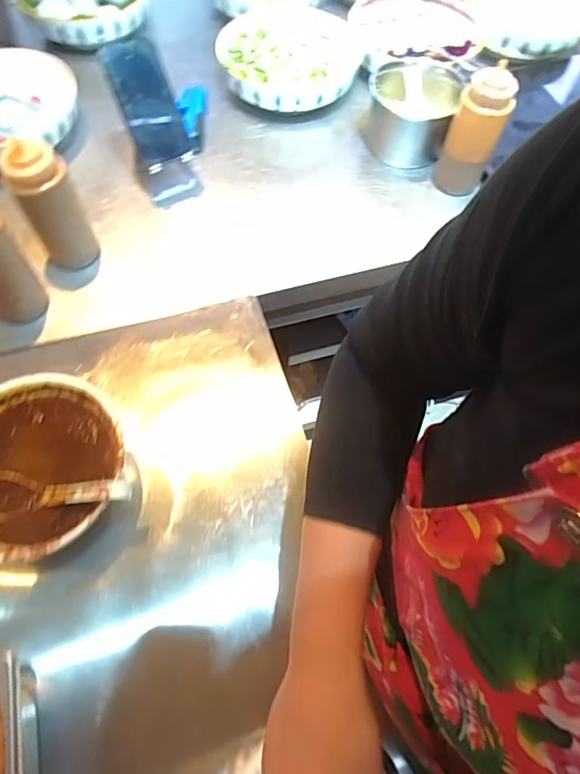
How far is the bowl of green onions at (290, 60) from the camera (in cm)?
83.4
